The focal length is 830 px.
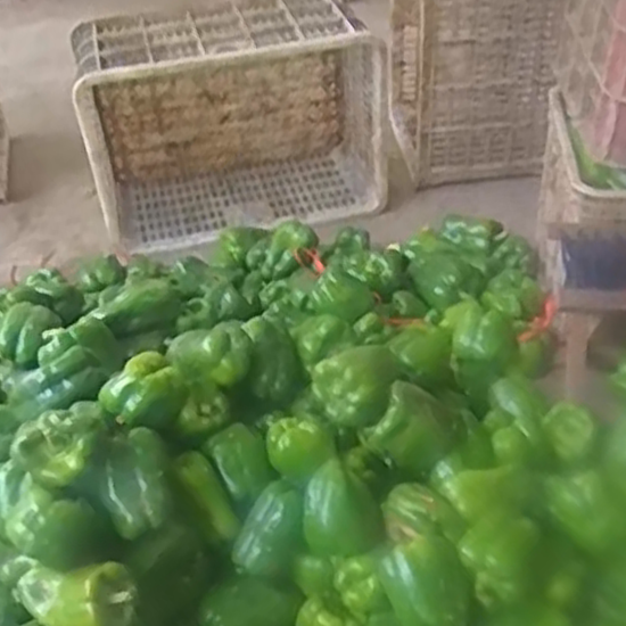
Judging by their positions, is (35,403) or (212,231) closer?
(35,403)

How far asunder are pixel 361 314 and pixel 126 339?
1.172 ft

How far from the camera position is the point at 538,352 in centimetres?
132.9

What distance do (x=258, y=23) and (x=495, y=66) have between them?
1.714 ft

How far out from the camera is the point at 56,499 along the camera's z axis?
849 millimetres

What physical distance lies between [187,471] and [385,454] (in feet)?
0.810

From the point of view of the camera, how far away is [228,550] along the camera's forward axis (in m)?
0.986

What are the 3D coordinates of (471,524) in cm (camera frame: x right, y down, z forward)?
(18.1, 24.0, 93.8)

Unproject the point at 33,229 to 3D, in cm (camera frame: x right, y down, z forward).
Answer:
(-65.1, -19.4, 195.0)

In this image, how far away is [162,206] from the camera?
77.16 inches

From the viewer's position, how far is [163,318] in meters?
1.272

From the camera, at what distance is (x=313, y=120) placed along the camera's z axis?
207.8 centimetres

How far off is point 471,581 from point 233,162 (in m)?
1.443

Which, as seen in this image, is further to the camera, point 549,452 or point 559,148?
point 559,148

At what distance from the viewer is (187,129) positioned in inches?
79.25

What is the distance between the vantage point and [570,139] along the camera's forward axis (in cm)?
136.5

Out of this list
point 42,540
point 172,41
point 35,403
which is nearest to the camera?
point 42,540

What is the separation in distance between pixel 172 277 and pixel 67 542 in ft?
2.153

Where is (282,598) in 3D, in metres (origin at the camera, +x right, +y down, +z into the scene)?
(-0.035, 0.330, 0.951)

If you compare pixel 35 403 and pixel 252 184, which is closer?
pixel 35 403

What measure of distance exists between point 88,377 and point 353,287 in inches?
18.63

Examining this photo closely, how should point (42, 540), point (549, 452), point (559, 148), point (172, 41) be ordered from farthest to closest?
point (172, 41)
point (559, 148)
point (549, 452)
point (42, 540)

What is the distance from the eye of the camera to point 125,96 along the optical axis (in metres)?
1.885
